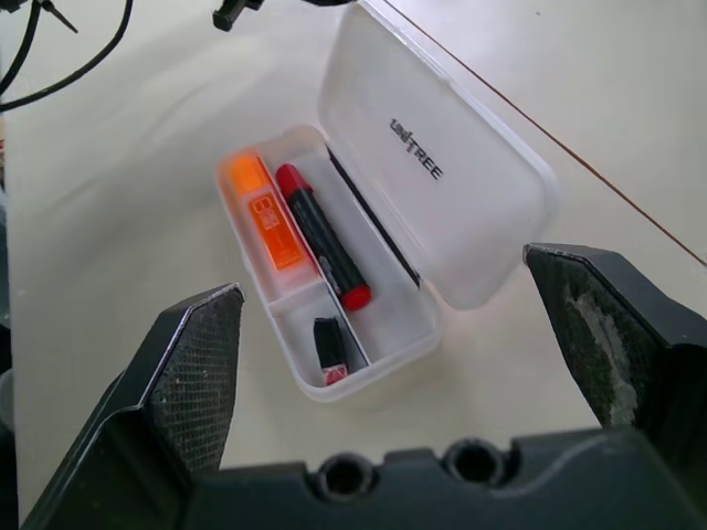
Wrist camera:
Compare the depth of pixel (456, 195) and pixel (689, 70). Which is farther?
A. pixel (689, 70) B. pixel (456, 195)
Answer: A. pixel (689, 70)
How far is pixel (40, 268) from pixel (126, 123)?
A. 146 millimetres B. 281 millimetres
Answer: A. 146 millimetres
Between pixel (40, 268) and pixel (523, 422), which is nearer the lens?
A. pixel (523, 422) B. pixel (40, 268)
Answer: A. pixel (523, 422)
I'd like to know how much farther pixel (126, 123) is than pixel (394, 412) from where the camera is.
A. 88 millimetres B. 148 millimetres
Answer: B. 148 millimetres
Range to pixel (441, 110)?
A. 233 millimetres B. 505 millimetres
Answer: A. 233 millimetres
How far is pixel (394, 412) located from pixel (456, 195)?
A. 54 millimetres B. 117 millimetres
Answer: B. 117 millimetres
